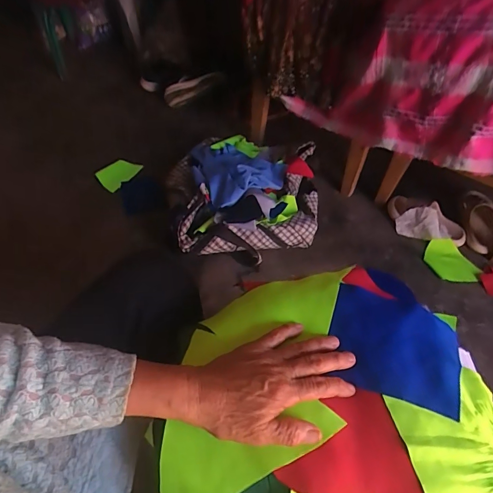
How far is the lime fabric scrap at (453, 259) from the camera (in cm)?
102.0
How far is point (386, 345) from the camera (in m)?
0.398
